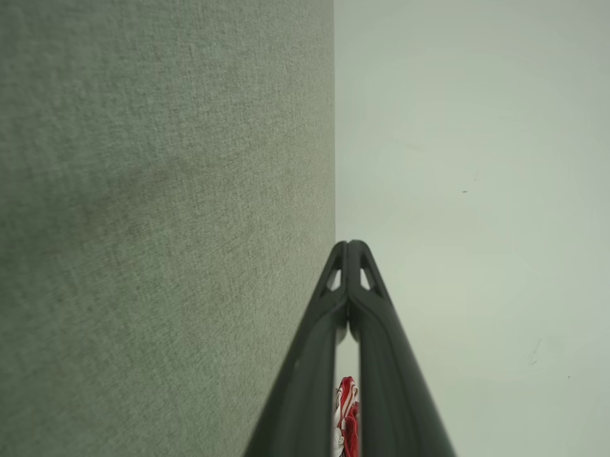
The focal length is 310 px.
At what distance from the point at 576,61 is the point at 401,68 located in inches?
7.78

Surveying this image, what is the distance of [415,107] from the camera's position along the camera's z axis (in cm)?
37.2

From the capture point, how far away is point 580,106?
30.7cm

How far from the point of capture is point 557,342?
401mm

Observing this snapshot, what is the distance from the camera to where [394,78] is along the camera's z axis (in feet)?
1.22

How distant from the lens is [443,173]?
0.38 m

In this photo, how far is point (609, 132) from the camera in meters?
0.30

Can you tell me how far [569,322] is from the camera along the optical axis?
1.263 feet

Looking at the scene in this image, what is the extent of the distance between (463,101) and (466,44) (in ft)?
0.22

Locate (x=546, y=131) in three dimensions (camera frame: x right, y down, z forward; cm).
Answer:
(28.1, -11.5, 32.5)

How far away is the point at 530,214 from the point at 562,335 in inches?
7.60

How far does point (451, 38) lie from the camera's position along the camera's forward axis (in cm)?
34.3

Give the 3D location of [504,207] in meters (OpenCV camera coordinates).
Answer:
(0.251, -0.026, 0.363)

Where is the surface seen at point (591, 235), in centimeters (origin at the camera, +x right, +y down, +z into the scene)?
(35.8, 0.9, 34.3)

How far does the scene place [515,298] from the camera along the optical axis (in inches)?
15.49

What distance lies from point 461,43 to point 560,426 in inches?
24.60

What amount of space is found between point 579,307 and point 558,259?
0.08 meters

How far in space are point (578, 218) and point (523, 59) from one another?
204mm
